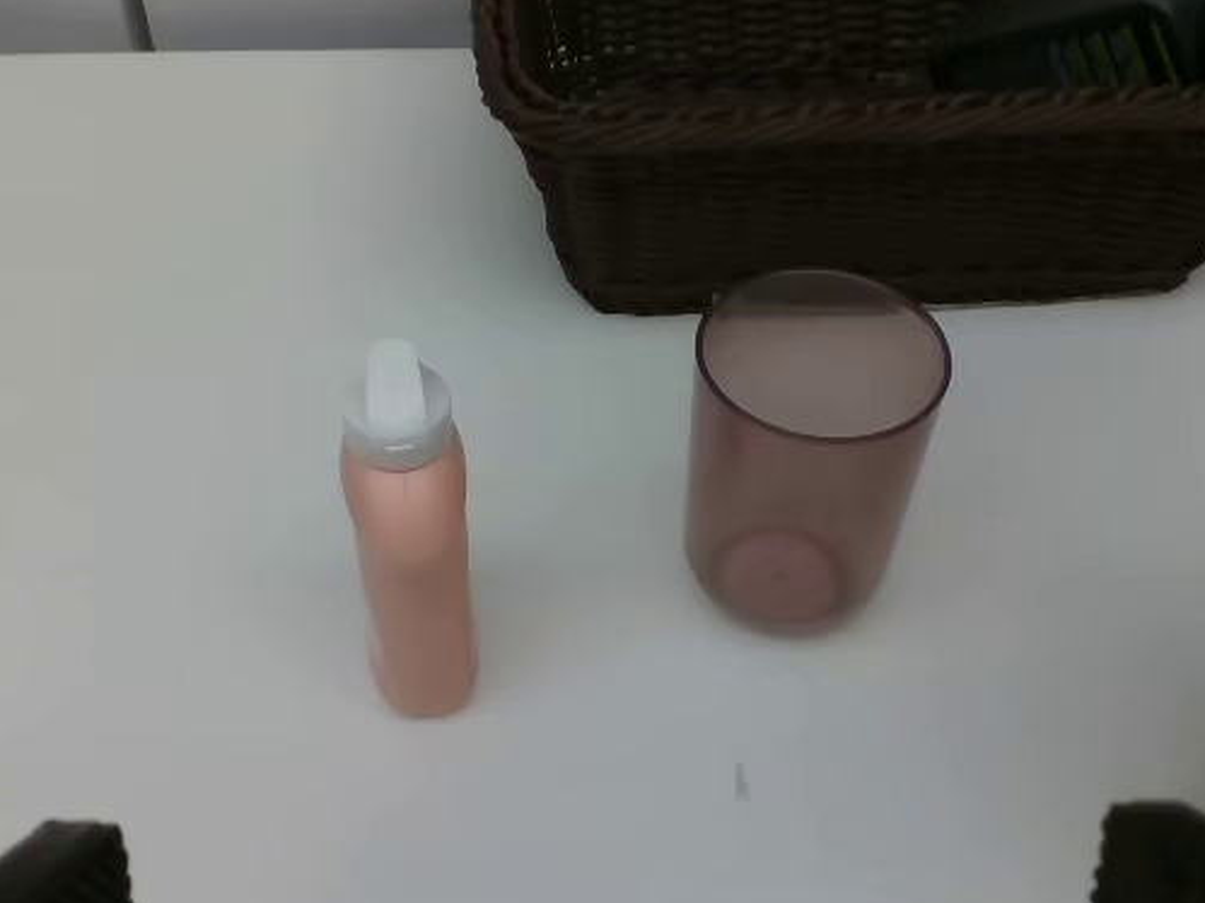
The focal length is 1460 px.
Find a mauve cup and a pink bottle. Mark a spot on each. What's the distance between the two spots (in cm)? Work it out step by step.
Mauve cup: at (824, 370), depth ~ 43.9 cm
Pink bottle: at (404, 462), depth ~ 37.2 cm
Gap in the image plane ~ 12.2 cm
Depth gap = 43.9 - 37.2 = 6.7 cm
Total distance = sqrt(gap in the image plane**2 + depth gap**2) = sqrt(12.2**2 + 6.7**2) = 13.9 cm
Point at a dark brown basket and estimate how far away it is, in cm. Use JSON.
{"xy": [694, 76], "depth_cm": 64.6}
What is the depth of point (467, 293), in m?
0.56
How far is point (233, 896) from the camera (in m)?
0.40
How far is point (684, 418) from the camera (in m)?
0.52
